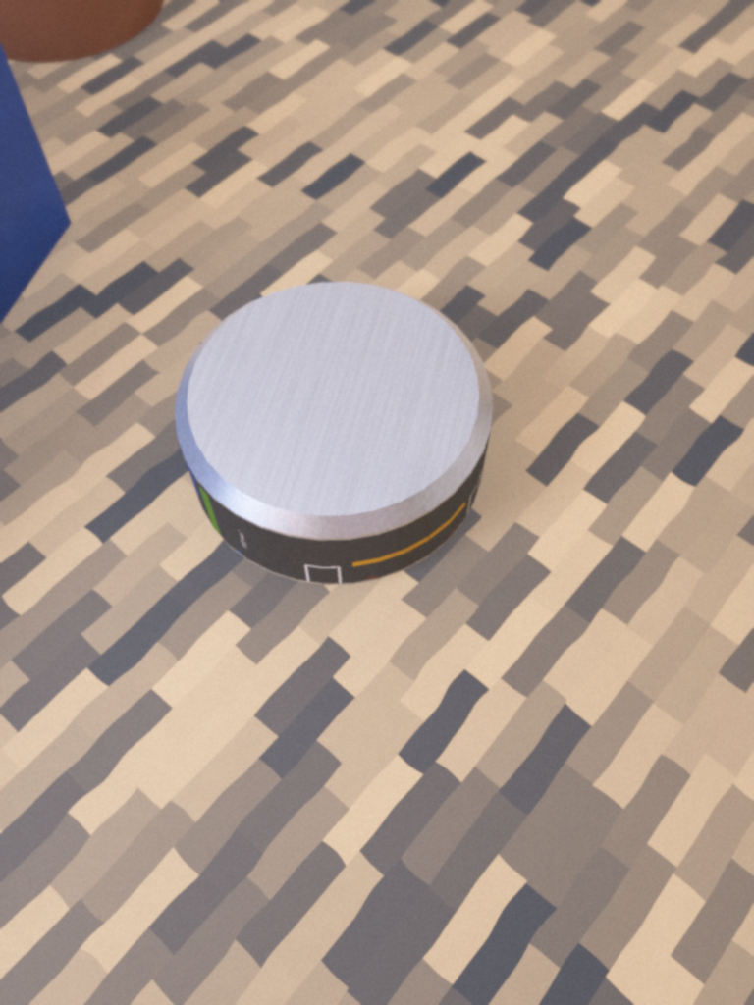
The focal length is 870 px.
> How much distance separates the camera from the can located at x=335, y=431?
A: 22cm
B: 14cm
A: 22cm
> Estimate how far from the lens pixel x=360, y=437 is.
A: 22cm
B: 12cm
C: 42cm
A: 22cm
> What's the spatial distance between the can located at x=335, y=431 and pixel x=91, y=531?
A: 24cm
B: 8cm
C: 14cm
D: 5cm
B: 8cm
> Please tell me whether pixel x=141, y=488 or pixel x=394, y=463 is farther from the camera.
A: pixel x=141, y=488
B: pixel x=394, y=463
A: pixel x=141, y=488
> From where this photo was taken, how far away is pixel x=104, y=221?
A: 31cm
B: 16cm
A: 31cm
